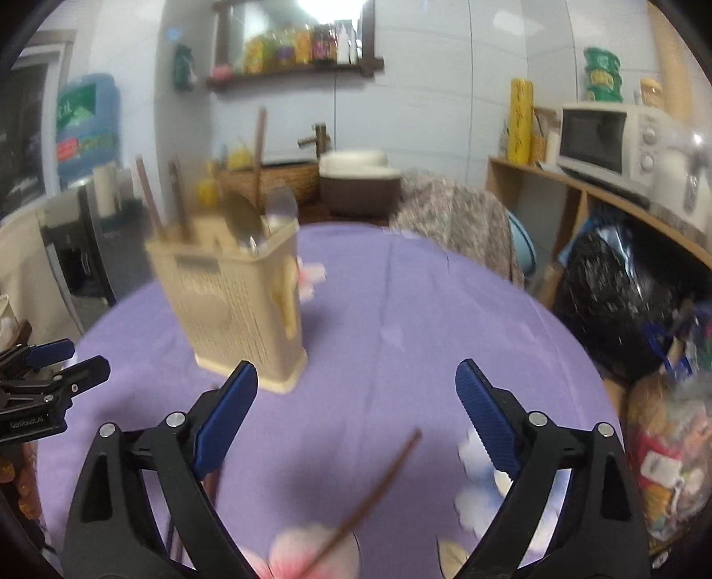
Prompt: Depth order question: does the point at (275, 399) come after the point at (524, 91) going away from the camera?
A: No
B: Yes
Response: A

Prompt: What is the depth value of the point at (542, 181)?
A: 135 centimetres
B: 89 centimetres
C: 206 centimetres
Response: B

Prompt: Say which is nearer to the lens: the point at (189, 338) or the point at (492, 326).
A: the point at (492, 326)
B: the point at (189, 338)
Response: B

Prompt: Has the point at (391, 350) got more than 60 centimetres of space between it and the camera?
A: No
B: Yes
Response: A

Prompt: please estimate depth for the point at (264, 140)
A: 104 centimetres
B: 171 centimetres
C: 282 centimetres
Response: A

Prompt: What's the distance between the point at (391, 350) and the point at (264, 140)?
A: 112 centimetres
B: 478 centimetres
C: 231 centimetres
Response: A

